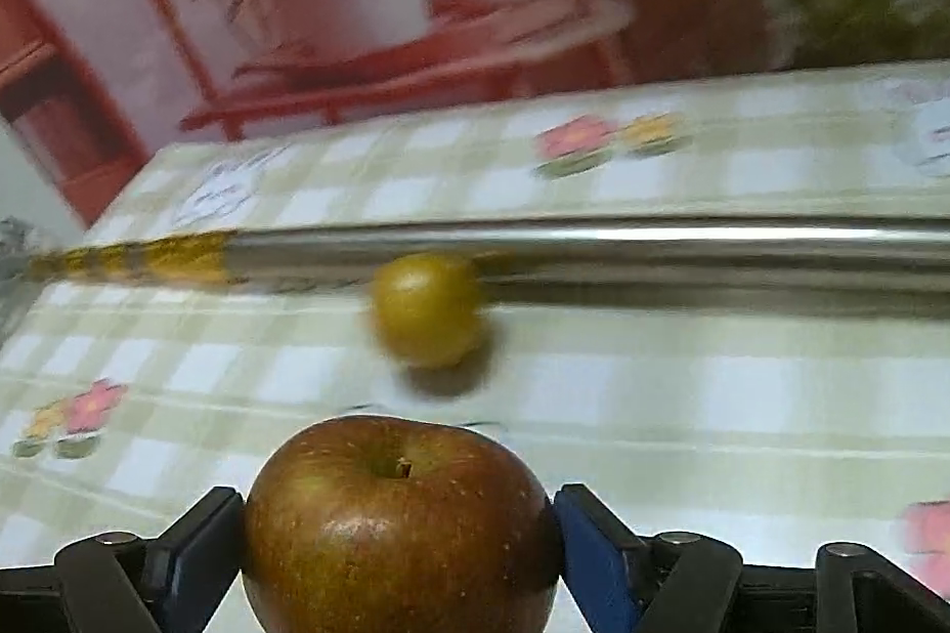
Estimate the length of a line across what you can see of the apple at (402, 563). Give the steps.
Actual span ≈ 5.2 cm
Edge pixels: (246, 558), (561, 569)
Span in pixels = sqrt((561 - 246)^2 + (569 - 558)^2) = 315 px
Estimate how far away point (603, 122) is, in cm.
39.4
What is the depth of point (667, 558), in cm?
9.2
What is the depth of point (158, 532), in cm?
31.8
